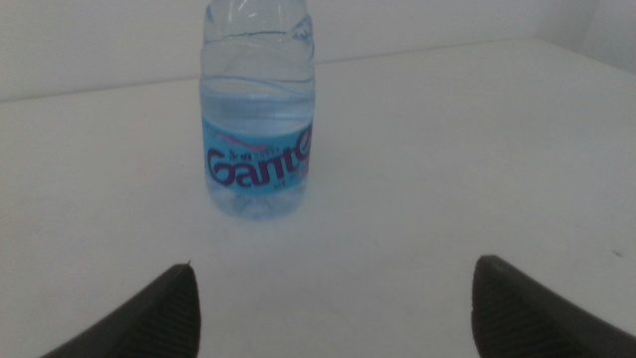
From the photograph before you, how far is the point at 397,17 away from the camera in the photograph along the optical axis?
1.716ft

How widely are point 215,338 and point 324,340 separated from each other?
0.051 m

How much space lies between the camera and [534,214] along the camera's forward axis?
0.310 metres

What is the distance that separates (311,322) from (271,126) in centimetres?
10.2

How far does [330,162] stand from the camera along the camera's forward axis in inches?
13.36

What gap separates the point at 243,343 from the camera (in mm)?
208

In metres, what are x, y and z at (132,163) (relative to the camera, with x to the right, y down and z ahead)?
(-0.132, -0.012, 0.315)

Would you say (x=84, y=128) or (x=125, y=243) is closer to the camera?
(x=125, y=243)

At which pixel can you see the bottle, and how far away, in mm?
[256,139], 239 mm

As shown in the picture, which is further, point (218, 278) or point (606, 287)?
point (606, 287)

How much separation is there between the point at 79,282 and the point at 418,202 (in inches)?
8.19

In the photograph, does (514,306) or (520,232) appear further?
(520,232)

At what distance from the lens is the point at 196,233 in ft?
0.867

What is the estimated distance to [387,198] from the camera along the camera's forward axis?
310 mm

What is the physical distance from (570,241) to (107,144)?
325 mm

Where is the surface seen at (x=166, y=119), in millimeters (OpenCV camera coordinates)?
(-127, -50, 367)

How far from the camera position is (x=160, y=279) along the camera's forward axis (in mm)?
104

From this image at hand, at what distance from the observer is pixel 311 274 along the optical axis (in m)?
0.246
